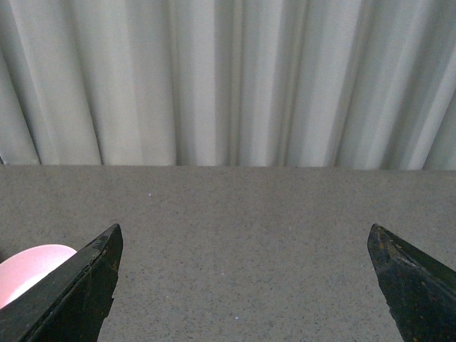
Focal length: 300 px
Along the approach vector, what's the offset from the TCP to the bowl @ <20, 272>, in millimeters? About 202 millimeters
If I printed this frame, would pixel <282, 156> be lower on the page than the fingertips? No
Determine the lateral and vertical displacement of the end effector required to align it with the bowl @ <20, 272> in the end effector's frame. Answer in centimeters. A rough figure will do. 27 centimeters left and 26 centimeters down
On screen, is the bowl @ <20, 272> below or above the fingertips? Below
